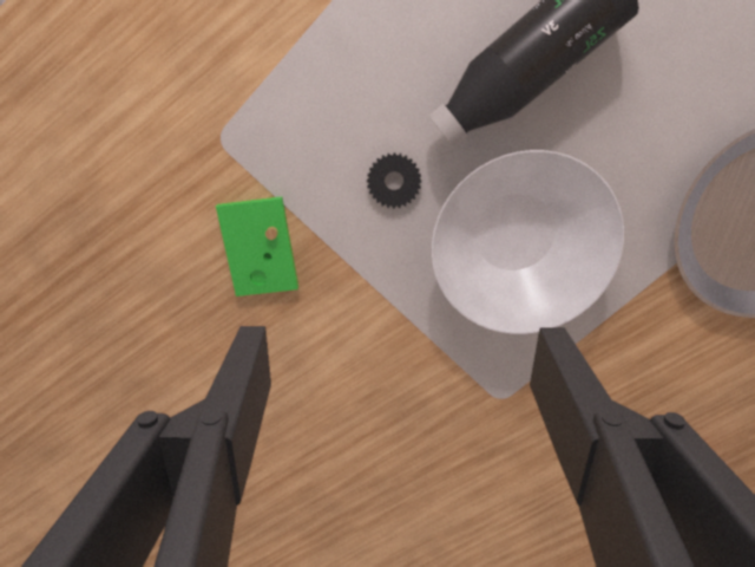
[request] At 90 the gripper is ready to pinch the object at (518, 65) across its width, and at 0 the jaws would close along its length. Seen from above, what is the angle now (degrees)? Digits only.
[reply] 41
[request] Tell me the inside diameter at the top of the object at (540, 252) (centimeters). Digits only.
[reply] 15
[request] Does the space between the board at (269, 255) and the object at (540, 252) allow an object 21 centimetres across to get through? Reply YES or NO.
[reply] NO
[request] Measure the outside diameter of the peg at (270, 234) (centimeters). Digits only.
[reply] 1
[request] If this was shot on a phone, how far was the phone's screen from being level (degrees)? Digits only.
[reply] 21
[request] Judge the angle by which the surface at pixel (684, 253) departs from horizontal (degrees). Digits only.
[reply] 37
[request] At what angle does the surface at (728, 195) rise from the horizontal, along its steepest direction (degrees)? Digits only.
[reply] 0
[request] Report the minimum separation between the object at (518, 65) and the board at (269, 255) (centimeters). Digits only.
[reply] 14
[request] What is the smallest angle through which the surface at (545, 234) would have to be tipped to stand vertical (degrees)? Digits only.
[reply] 90
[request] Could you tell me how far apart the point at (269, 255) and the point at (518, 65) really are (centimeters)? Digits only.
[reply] 25
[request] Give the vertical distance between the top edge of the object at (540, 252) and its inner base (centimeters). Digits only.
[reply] 4
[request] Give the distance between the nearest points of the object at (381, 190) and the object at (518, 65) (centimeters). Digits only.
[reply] 3
